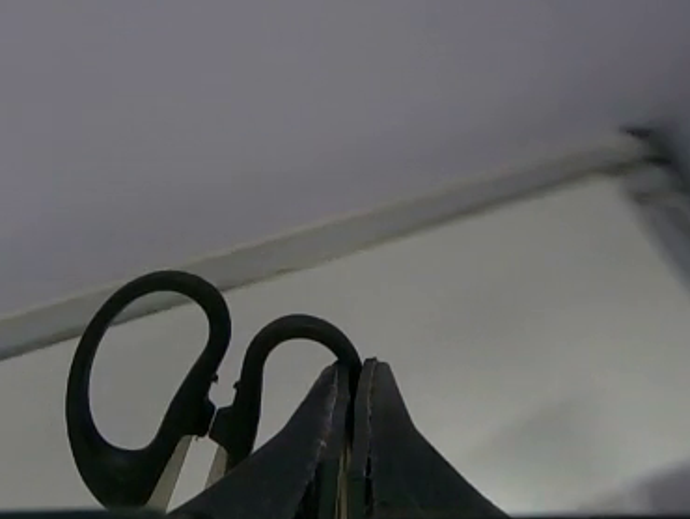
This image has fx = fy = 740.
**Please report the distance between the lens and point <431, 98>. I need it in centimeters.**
I'd estimate 43.1 centimeters.

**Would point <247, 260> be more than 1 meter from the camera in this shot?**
nope

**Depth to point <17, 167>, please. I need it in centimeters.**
Close to 39.4 centimeters.

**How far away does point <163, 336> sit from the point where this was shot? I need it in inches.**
I'd estimate 17.9 inches.

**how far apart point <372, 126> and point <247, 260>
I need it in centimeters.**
Just about 12.5 centimeters.

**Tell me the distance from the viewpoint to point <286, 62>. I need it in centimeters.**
38.4 centimeters.

